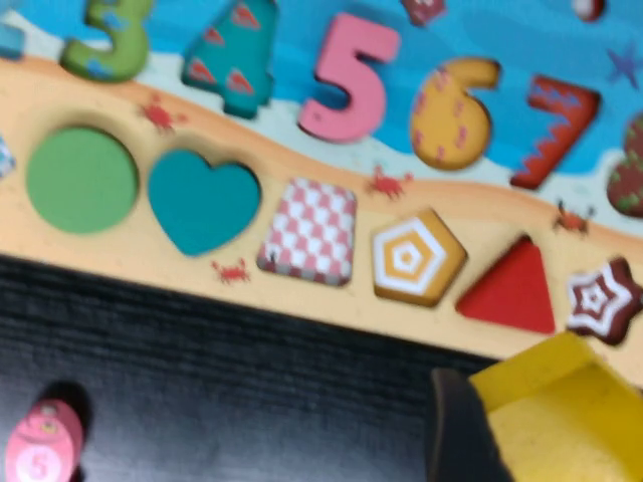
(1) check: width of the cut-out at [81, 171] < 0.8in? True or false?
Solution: false
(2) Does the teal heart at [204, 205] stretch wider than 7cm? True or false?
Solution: false
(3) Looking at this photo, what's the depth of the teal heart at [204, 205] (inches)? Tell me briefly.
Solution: The camera sees the teal heart at [204, 205] at a depth of 8.0in.
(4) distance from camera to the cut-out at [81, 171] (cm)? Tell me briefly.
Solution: The cut-out at [81, 171] appears at a camera distance of 20.0cm.
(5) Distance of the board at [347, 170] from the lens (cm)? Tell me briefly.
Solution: The board at [347, 170] has a depth from the camera of 21.3cm.
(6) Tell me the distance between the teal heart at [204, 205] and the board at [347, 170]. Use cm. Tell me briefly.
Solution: Straight-line distance, the teal heart at [204, 205] to the board at [347, 170]: 5.1cm.
